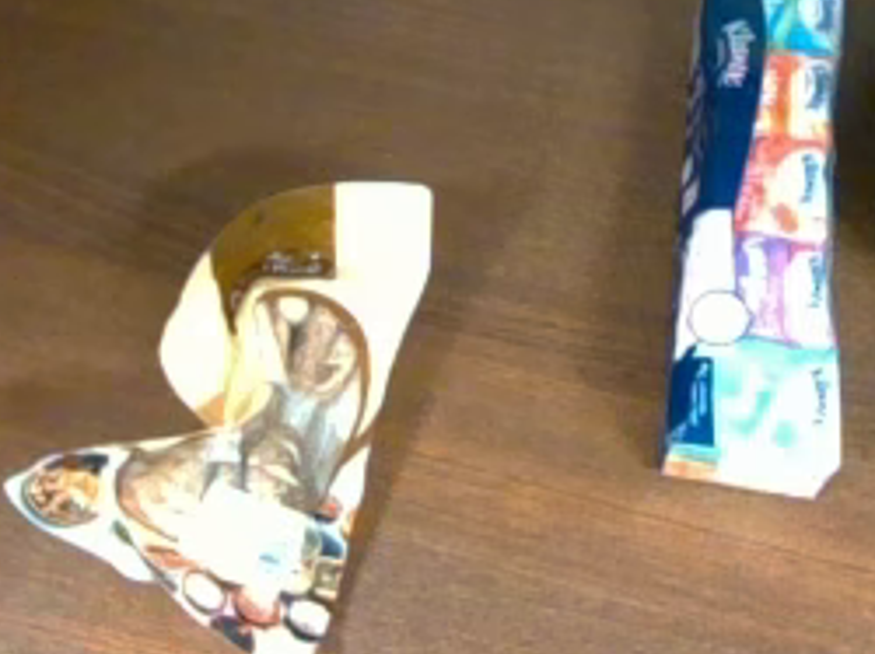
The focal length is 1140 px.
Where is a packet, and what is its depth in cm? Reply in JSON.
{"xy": [211, 512], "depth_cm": 47.6}
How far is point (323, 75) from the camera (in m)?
0.642
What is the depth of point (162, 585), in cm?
47.4
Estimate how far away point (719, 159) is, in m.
0.542
